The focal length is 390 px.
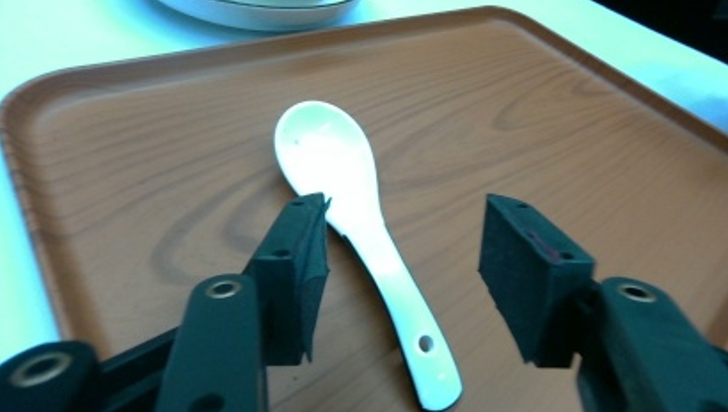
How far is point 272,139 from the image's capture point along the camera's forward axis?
195 mm

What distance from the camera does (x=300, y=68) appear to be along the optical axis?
24.1 centimetres

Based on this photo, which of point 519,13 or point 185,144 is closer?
point 185,144

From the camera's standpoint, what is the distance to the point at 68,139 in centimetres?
16.9

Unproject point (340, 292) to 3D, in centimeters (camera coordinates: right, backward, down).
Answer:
(-0.9, -14.7, 3.3)

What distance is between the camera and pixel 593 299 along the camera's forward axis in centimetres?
7.1

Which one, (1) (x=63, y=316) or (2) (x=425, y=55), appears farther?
(2) (x=425, y=55)

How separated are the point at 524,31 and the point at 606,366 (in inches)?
13.86

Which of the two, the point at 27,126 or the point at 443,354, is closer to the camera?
the point at 443,354

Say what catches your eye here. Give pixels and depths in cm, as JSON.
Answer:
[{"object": "tray", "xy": [540, 134], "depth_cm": 24.5}, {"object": "spoon", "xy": [361, 228], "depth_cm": 15.8}]

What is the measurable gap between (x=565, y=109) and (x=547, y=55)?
0.081m

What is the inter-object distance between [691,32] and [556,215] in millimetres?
522

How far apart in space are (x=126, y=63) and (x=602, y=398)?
23.1 cm

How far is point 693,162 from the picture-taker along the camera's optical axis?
25.9cm

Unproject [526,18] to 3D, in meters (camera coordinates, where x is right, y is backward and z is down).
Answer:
(0.147, -0.344, -0.169)

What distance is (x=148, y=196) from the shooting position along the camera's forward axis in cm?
15.8

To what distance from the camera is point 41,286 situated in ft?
0.420

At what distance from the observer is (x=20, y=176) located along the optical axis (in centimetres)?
14.1
